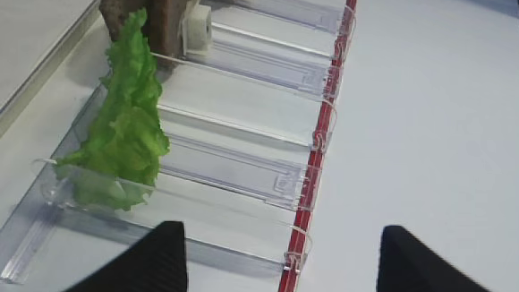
Tell me how far the end effector's fingertips are from the red strip.
(A) 8.3 in
(B) 17.5 in
Answer: (A) 8.3 in
